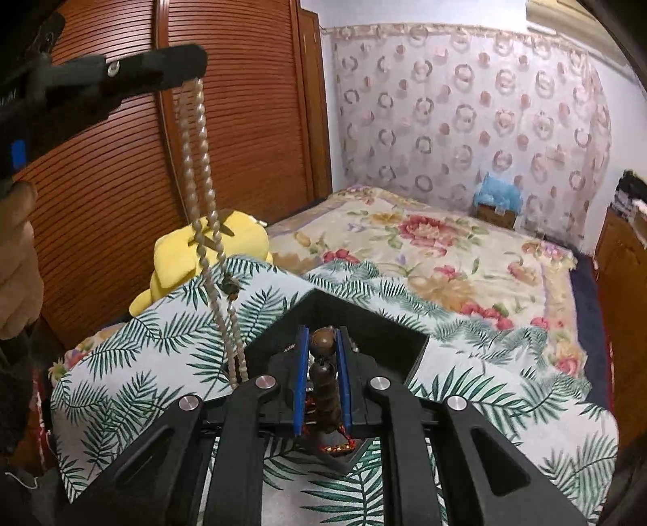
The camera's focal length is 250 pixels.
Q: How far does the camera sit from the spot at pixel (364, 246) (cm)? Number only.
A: 94.8
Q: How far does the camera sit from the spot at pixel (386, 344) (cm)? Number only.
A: 22.4
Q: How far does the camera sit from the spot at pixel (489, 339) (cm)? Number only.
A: 49.5
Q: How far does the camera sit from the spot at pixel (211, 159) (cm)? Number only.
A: 80.5
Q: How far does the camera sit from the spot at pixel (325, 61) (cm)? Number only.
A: 157.2
